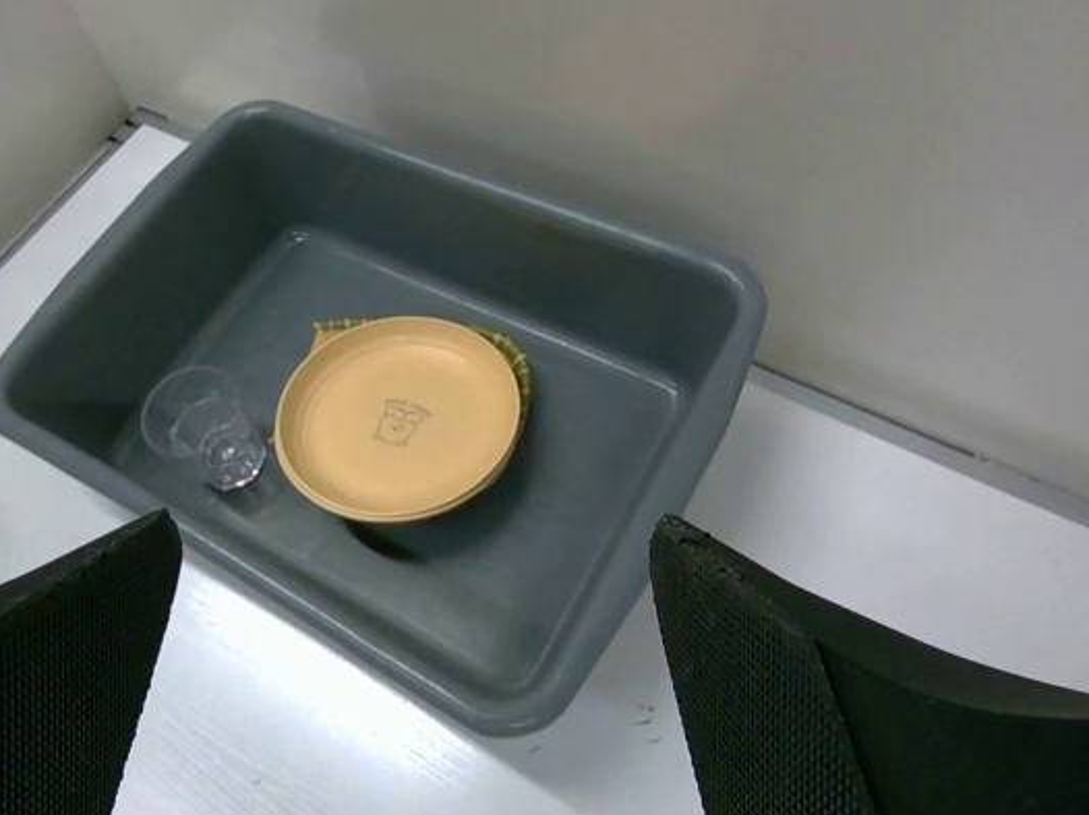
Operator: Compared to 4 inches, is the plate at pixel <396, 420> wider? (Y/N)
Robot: Y
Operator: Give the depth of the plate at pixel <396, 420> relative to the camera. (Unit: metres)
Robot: 0.678 metres
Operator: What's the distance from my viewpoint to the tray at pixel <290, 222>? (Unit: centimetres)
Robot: 82.2 centimetres
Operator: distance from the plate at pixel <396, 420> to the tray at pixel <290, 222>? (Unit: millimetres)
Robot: 273 millimetres
